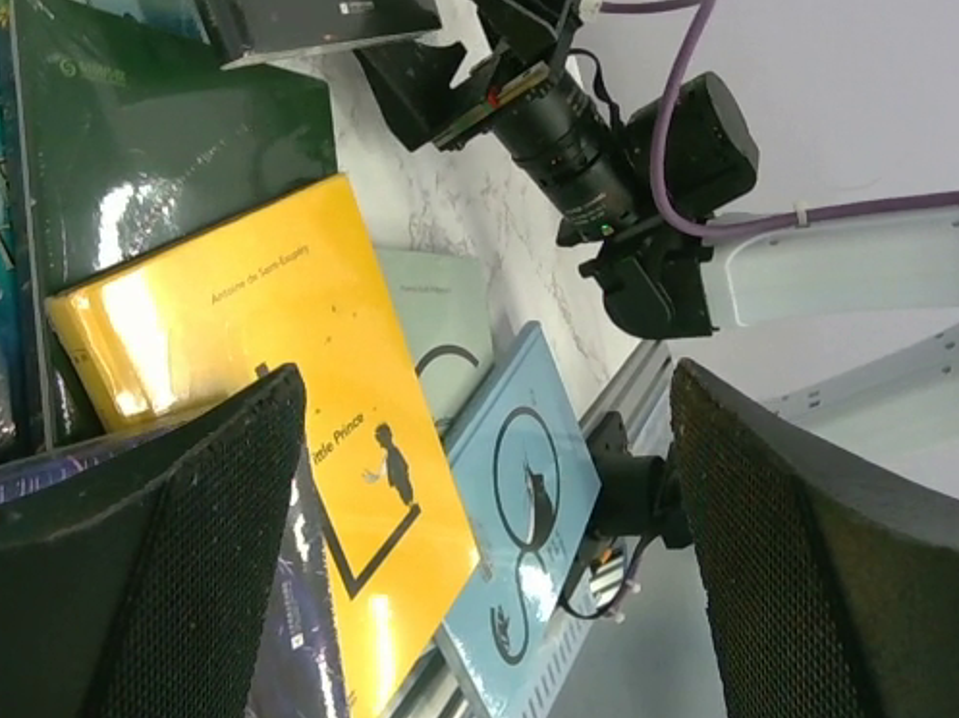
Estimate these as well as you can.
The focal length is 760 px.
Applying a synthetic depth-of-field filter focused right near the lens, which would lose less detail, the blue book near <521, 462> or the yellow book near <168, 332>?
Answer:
The yellow book.
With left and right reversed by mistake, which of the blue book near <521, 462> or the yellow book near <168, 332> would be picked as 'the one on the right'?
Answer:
The yellow book.
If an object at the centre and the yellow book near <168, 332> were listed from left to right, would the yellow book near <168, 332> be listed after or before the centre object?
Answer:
Before.
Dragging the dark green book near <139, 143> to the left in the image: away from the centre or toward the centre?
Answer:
Away from the centre.
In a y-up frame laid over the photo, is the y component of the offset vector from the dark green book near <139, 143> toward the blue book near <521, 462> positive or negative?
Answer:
Negative.
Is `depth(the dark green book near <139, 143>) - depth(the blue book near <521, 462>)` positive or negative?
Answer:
Negative.
